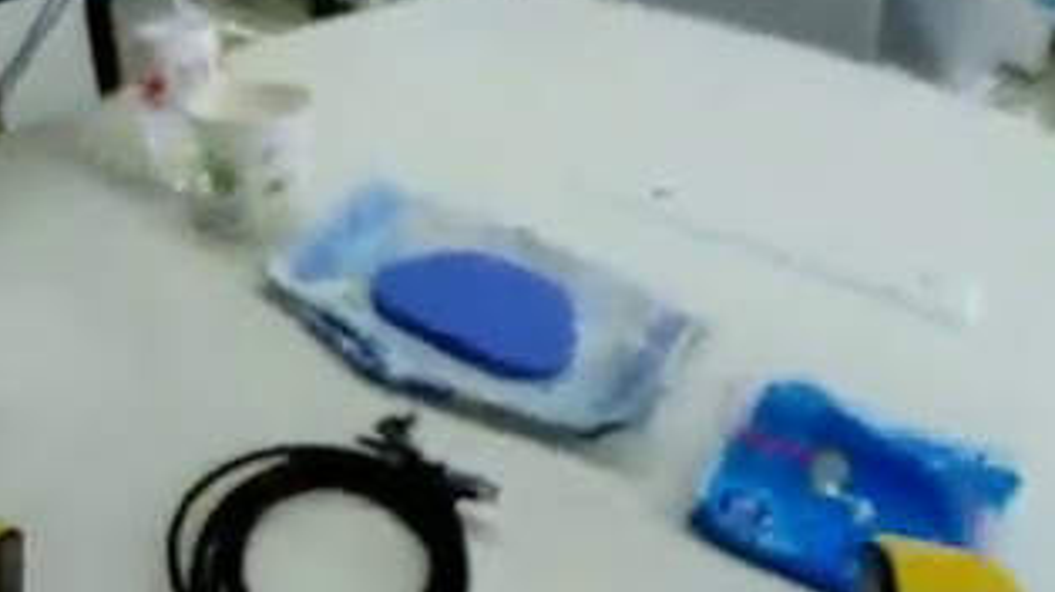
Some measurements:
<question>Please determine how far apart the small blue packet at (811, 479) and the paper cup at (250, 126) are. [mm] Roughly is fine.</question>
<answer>327 mm</answer>
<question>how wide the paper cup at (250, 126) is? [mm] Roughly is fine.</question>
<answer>63 mm</answer>
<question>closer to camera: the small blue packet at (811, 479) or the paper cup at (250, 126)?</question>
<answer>The small blue packet</answer>
